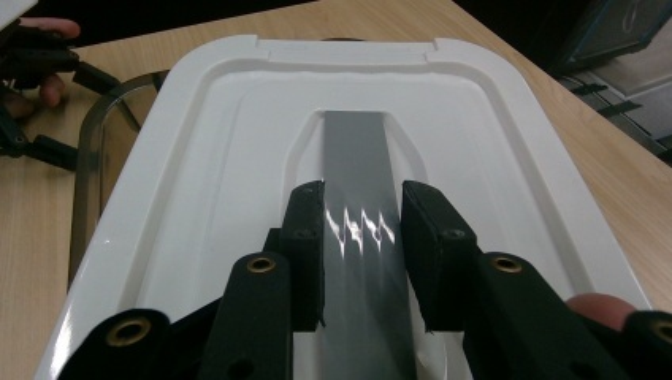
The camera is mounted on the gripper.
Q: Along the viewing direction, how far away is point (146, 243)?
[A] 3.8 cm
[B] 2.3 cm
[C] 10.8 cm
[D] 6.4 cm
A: C
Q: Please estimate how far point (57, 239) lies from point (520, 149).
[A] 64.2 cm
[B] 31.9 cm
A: B
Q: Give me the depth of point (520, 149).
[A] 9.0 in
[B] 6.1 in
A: B
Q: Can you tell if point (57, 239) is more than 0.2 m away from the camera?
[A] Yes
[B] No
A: A
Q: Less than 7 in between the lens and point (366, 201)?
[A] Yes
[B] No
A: A
